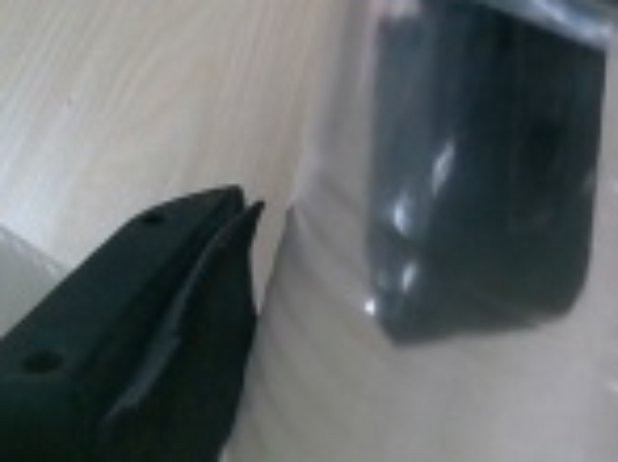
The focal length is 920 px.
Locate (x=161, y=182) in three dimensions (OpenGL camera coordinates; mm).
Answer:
(-38, 13, -256)

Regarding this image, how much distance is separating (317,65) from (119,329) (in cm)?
18.2

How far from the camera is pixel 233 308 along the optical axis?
9.5 cm

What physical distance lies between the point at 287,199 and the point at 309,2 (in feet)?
0.218

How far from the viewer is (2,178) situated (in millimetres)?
288

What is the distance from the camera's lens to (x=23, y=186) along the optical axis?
0.926ft

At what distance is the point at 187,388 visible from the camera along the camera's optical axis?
84 mm

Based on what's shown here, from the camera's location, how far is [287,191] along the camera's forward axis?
0.233 meters

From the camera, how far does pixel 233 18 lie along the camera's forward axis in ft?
0.905

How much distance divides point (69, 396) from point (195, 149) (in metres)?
0.191

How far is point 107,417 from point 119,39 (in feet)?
0.787

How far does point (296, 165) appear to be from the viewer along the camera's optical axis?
23.4 centimetres

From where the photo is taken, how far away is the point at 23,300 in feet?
0.621

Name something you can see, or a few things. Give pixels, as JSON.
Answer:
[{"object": "clear plastic cup", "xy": [615, 388]}]

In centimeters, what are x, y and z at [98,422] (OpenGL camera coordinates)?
(-1.5, -1.4, -7.2)
